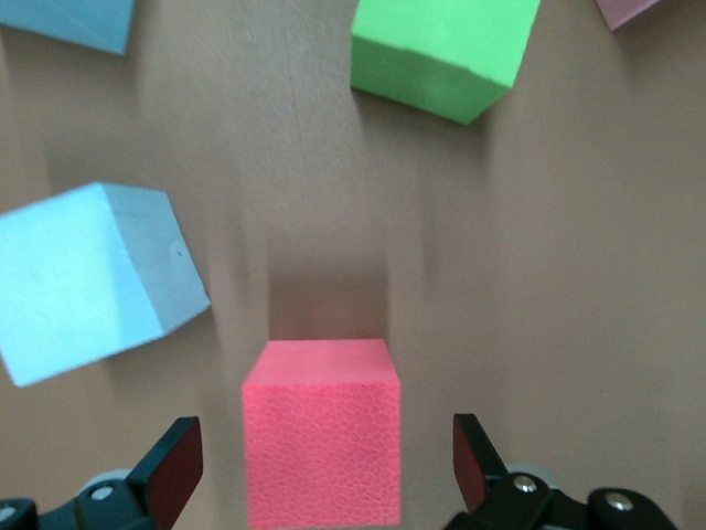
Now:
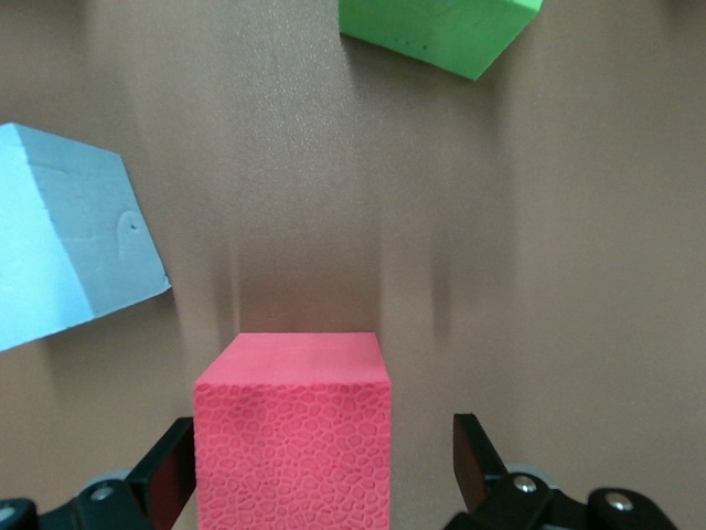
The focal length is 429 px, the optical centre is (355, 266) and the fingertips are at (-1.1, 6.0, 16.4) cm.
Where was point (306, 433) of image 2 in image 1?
[333, 423]
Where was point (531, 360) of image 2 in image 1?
[517, 360]
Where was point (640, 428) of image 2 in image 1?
[612, 417]
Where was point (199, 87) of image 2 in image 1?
[232, 135]
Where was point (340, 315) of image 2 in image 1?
[354, 324]
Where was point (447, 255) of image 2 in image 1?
[444, 272]
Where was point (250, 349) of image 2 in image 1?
[282, 355]
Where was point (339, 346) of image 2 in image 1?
[355, 351]
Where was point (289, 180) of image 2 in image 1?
[309, 211]
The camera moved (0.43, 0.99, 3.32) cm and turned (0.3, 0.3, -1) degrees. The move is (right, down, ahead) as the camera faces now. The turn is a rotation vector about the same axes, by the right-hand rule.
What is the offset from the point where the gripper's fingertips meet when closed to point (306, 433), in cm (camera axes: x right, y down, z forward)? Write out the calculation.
In image 1: (333, 423)
Lens distortion: small
Without the rotation = (333, 423) rotated by (-0.3, -0.3, 1) degrees = (328, 425)
Shift in x = 328 - 306 = 22 px
Pixels from centre = 328 - 355 = -27 px
Depth = (focal length * move right - pixels from centre * move ahead) / shift = (429 * 0.43 - (-27) * 3.32) / 22 = (184.47 - (-89.64)) / 22 = 274.11 / 22 = 12.5 cm
Right of the camera = (x - centre x) * depth / focal length = (306 - 355) * 12.5 / 429 = -1.4 cm
Down from the camera = (y - centre y) * depth / focal length = (433 - 266) * 12.5 / 429 = 4.9 cm
From the fingertips = (right, down, depth) - fingertips = (-1.4, 4.9, 12.5) - (-1.1, 6.0, 16.4) = (-0.3, -1.1, -3.9) cm
Between the fingers? maybe
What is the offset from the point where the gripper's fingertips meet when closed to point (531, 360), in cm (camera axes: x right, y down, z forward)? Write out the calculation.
In image 1: (517, 360)
Lens distortion: small
Without the rotation = (517, 360) rotated by (-0.3, -0.3, 1) degrees = (513, 365)
Shift in x = 513 - 531 = -18 px
Pixels from centre = 513 - 355 = 158 px
Depth = (focal length * move right - pixels from centre * move ahead) / shift = (429 * 0.43 - 158 * 3.32) / (-18) = (184.47 - 524.56) / (-18) = -340.09 / (-18) = 18.9 cm
Right of the camera = (x - centre x) * depth / focal length = (531 - 355) * 18.9 / 429 = 7.8 cm
Down from the camera = (y - centre y) * depth / focal length = (360 - 266) * 18.9 / 429 = 4.1 cm
From the fingertips = (right, down, depth) - fingertips = (7.8, 4.1, 18.9) - (-1.1, 6.0, 16.4) = (8.9, -1.9, 2.5) cm
Between the fingers? no
